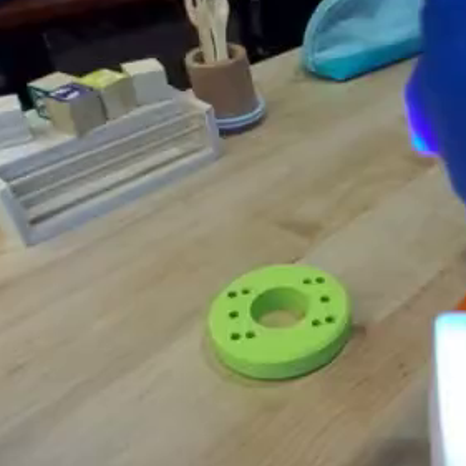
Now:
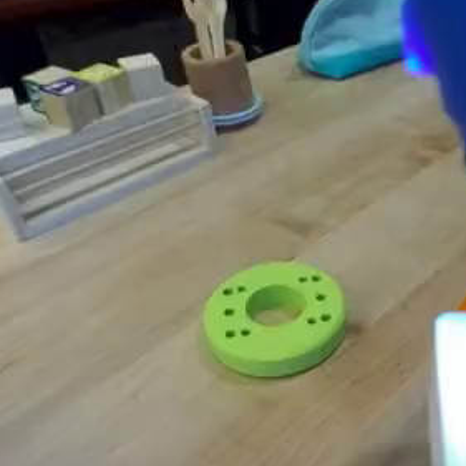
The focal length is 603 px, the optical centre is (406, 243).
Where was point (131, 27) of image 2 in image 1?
[136, 31]
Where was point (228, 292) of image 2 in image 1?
[232, 295]
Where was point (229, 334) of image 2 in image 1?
[234, 336]
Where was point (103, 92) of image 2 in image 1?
[107, 97]
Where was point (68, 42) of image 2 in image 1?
[74, 47]
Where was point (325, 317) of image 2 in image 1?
[330, 319]
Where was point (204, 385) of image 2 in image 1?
[210, 387]
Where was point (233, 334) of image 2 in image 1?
[237, 336]
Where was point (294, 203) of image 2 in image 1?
[298, 205]
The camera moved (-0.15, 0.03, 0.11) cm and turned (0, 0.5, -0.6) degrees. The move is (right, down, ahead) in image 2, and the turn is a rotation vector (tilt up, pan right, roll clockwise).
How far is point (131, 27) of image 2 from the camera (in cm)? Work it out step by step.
In image 1: (136, 31)
Lens distortion: small
Corrected for the turn = (136, 31) rotated by (0, -0.5, 0.6) degrees = (132, 27)
Disparity in x = 132 - 131 = 1 px, too small to triangulate
Depth by eye ≈ 298.7 cm
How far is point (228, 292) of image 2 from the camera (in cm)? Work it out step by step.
In image 1: (232, 295)
Lens distortion: small
Corrected for the turn = (232, 295) rotated by (0, -0.5, 0.6) degrees = (226, 293)
Disparity in x = 226 - 228 = -2 px, too small to triangulate
Depth by eye ≈ 39.5 cm
